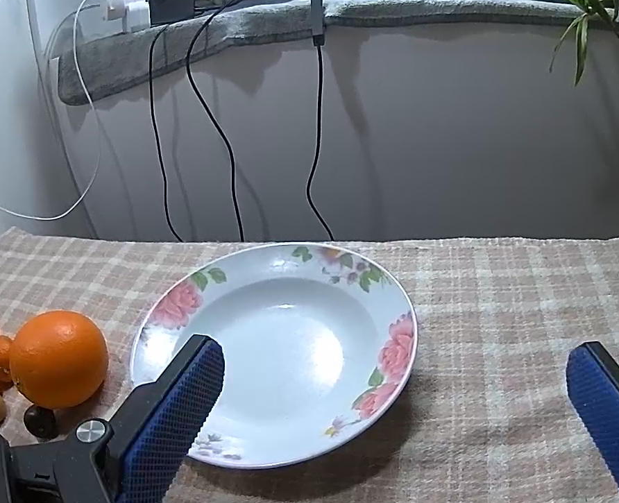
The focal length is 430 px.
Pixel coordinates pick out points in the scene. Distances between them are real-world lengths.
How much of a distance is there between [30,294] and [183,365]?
1.229ft

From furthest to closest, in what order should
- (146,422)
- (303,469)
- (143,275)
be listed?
1. (143,275)
2. (303,469)
3. (146,422)

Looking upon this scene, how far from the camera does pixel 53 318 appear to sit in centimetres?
25.0

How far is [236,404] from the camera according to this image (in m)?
0.244

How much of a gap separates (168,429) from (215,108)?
0.491 meters

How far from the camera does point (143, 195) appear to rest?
624 millimetres

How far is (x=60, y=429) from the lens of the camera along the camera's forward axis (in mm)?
241

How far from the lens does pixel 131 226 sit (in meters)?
0.668

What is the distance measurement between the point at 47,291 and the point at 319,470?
322 mm

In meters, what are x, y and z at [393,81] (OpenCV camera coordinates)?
(0.090, -0.191, 0.448)

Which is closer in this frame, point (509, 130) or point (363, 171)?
point (509, 130)

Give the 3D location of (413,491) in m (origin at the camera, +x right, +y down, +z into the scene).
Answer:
(0.046, 0.122, 0.187)

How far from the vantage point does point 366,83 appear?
0.457 m

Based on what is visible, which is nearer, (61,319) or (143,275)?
(61,319)

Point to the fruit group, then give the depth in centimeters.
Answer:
[57,369], 23.0 centimeters

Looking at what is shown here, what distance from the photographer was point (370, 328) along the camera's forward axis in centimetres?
26.1

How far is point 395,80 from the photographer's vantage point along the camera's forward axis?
1.463ft

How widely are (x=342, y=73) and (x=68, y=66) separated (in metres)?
0.405
